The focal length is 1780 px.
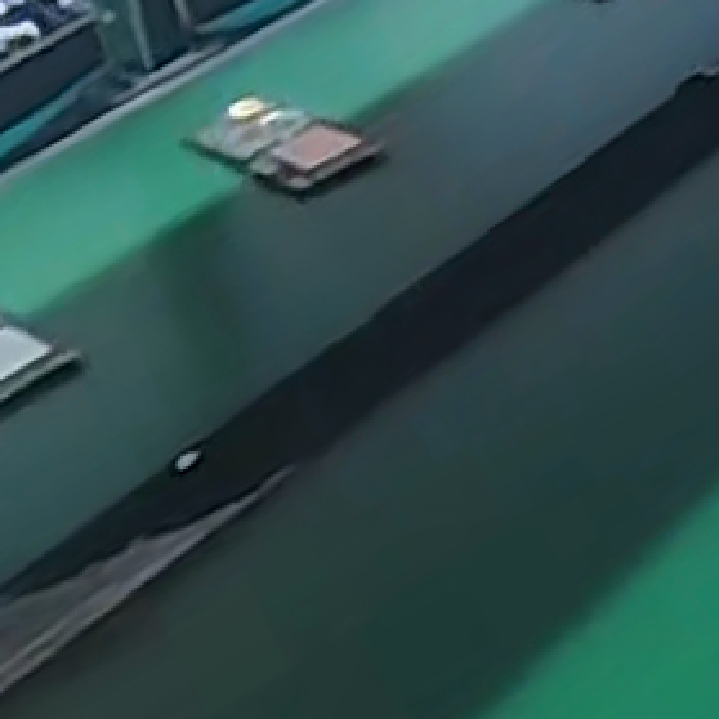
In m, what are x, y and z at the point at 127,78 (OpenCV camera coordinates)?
(-0.144, -0.174, 1.092)

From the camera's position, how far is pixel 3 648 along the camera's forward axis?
0.675 m

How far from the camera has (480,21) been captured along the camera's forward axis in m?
1.151

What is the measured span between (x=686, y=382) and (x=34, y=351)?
474 millimetres

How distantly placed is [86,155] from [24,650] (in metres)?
0.540

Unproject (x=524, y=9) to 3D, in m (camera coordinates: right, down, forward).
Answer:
(0.107, -0.226, 1.147)

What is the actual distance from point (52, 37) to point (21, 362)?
1.056 ft

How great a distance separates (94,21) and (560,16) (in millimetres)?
295

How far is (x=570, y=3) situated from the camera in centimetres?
113.3

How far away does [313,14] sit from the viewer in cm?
121.7

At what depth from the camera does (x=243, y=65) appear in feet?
3.929

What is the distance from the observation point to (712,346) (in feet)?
3.883

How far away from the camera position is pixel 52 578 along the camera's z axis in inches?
27.43

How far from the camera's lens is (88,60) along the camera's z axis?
3.595 feet

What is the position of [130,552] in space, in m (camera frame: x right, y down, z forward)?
(-0.090, 0.076, 0.705)

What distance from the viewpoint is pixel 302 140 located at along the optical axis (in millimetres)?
1003
